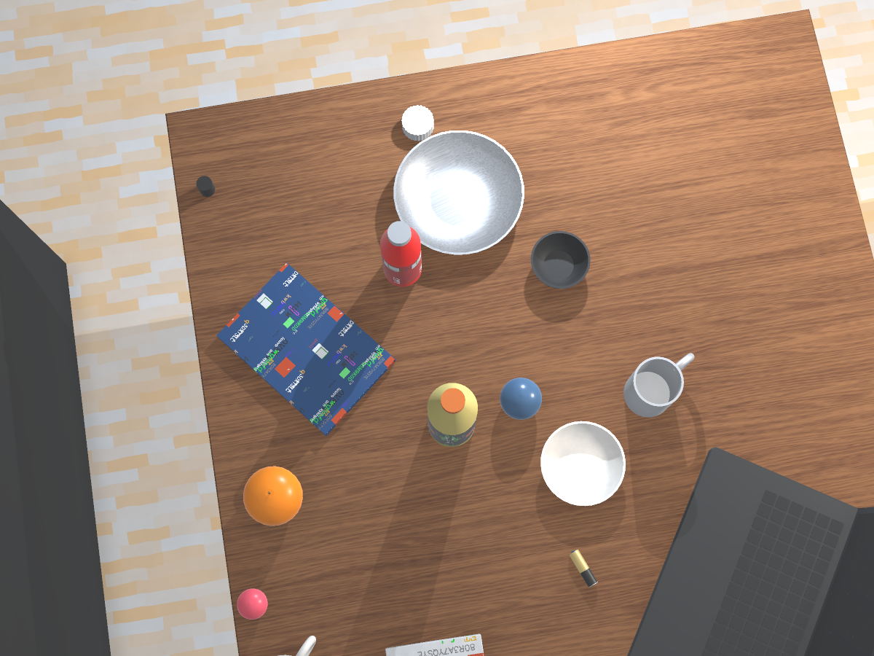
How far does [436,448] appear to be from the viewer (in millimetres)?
1761

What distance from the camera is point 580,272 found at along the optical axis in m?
1.801

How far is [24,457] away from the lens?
2001 mm

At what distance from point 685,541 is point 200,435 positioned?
40.78 inches

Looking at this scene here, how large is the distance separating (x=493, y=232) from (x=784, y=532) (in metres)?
0.565

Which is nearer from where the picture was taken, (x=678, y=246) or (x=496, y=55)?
(x=678, y=246)

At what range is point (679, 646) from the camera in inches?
66.56

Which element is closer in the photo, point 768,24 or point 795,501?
point 795,501

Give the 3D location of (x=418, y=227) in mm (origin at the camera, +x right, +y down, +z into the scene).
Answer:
(-26, -141, 1813)

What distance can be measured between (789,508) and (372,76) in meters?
1.268

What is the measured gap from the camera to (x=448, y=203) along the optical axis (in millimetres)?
1835

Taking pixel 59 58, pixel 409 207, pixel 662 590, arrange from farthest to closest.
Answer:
pixel 59 58
pixel 409 207
pixel 662 590

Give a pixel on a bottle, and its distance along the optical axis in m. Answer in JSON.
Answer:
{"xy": [451, 414], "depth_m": 1.600}

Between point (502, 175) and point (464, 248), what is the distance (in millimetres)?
124

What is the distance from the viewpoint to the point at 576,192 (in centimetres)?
184.3

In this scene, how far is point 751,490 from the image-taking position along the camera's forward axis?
1736 millimetres

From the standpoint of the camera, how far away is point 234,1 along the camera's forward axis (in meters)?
2.604

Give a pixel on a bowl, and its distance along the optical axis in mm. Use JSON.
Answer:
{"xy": [459, 192], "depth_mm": 1838}

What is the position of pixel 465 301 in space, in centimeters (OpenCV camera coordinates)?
(4.0, -3.7, 180.7)
